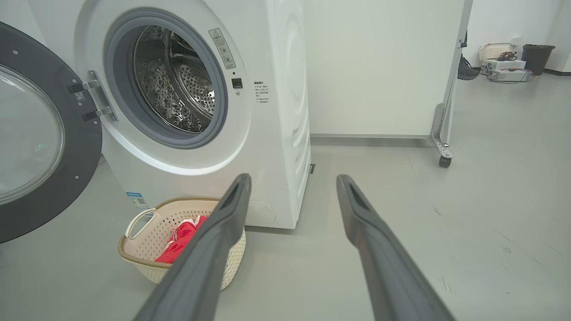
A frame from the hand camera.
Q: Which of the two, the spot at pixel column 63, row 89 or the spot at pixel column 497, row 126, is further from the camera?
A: The spot at pixel column 497, row 126
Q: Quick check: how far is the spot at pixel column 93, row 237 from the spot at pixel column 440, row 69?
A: 158.1 cm
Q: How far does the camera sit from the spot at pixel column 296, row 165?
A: 72.0 cm
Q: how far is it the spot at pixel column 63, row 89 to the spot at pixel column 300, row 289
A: 77.9 cm
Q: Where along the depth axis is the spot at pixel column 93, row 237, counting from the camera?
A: 81.6 cm
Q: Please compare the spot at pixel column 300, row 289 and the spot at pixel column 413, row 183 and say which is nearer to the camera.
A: The spot at pixel column 300, row 289
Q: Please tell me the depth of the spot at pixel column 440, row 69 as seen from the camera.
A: 92.7 cm
